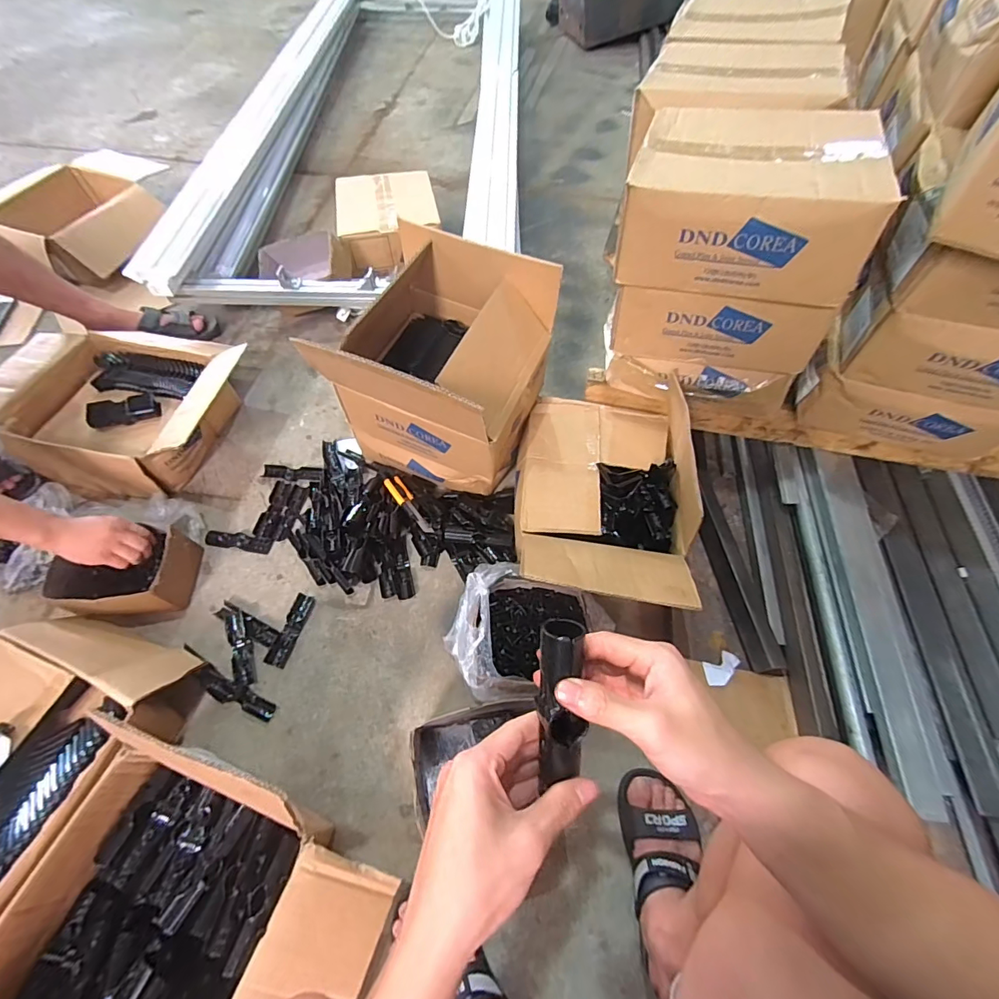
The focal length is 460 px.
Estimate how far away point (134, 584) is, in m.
0.794
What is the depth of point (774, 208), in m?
0.589
